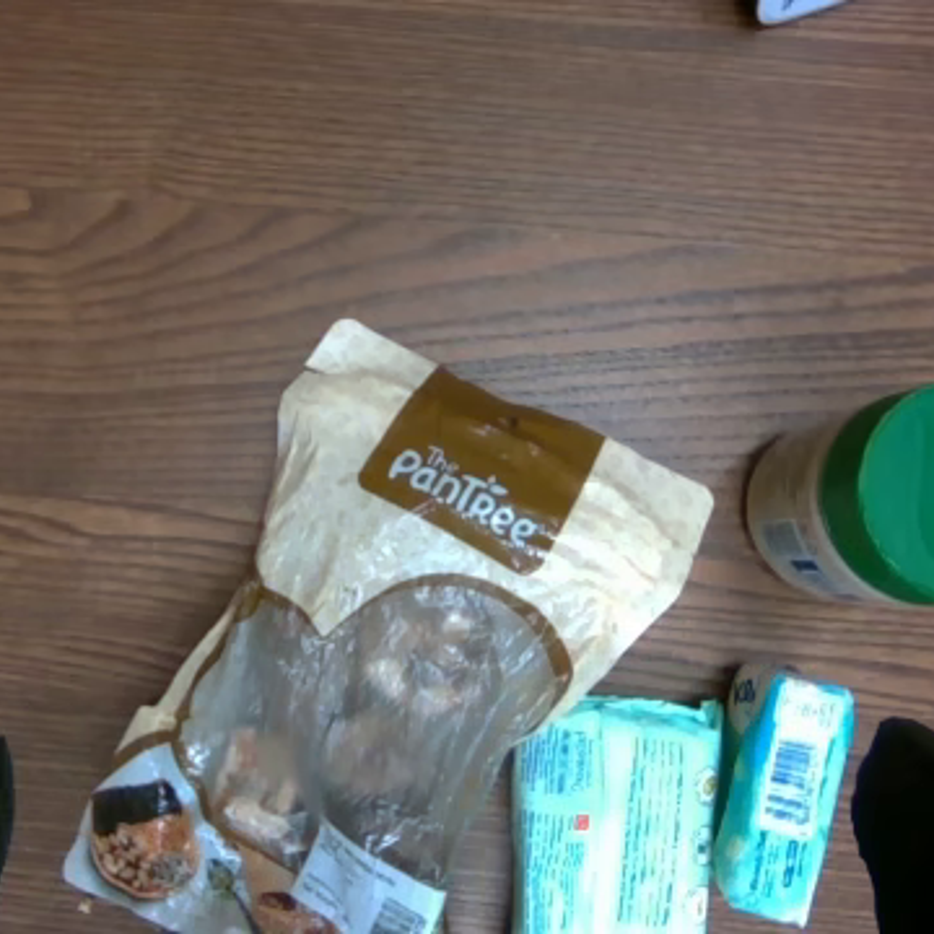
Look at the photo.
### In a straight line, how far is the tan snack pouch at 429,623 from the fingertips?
190 millimeters

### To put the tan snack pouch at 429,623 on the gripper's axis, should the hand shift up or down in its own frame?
Down

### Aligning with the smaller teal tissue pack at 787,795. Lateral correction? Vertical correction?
122 millimeters right; 137 millimeters down

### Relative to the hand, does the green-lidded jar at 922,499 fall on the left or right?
Right

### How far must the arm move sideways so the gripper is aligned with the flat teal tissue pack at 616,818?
72 millimeters right

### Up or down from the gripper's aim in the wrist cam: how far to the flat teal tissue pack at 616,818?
160 millimeters down

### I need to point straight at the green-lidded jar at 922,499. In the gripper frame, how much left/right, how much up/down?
150 millimeters right; 42 millimeters down

